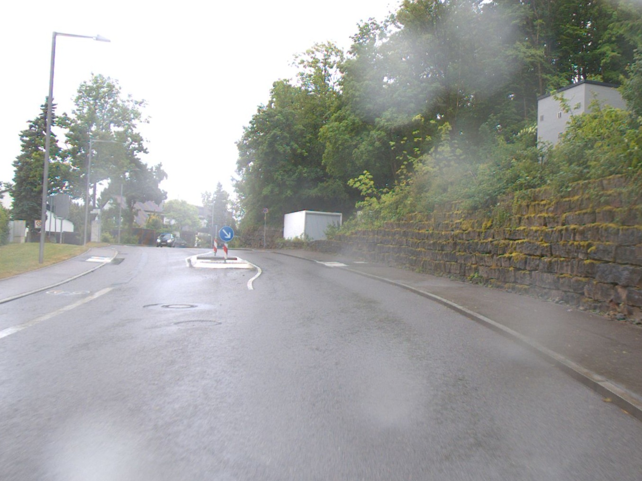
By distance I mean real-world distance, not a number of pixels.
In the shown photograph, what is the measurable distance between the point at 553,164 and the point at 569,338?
1198cm

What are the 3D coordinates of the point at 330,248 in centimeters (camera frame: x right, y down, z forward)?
(58, 46, 4663)

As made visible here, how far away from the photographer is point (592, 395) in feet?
24.6

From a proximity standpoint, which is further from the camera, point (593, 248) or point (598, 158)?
point (598, 158)

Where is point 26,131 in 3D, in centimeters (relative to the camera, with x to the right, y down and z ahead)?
(-2797, -989, 7513)

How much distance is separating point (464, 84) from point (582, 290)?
135 ft

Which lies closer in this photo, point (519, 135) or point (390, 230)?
point (390, 230)

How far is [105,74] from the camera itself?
72.5 metres

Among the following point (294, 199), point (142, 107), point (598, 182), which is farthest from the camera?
point (142, 107)

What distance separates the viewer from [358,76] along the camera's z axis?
52974 millimetres

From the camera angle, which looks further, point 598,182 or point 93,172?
point 93,172

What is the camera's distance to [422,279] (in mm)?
25275

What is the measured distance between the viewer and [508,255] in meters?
20.9

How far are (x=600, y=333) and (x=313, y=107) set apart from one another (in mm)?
56421

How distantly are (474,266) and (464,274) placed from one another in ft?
3.57

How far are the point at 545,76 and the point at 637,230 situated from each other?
38053mm

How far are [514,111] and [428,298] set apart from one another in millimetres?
33235

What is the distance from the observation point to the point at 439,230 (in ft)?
95.6

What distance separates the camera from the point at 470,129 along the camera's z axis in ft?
171

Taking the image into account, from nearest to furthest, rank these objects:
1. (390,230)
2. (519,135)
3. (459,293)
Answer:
(459,293) < (390,230) < (519,135)

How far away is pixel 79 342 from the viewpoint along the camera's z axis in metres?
11.0

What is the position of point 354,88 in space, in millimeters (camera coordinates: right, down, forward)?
(2216, -9527, 50318)

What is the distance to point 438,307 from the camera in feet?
55.9
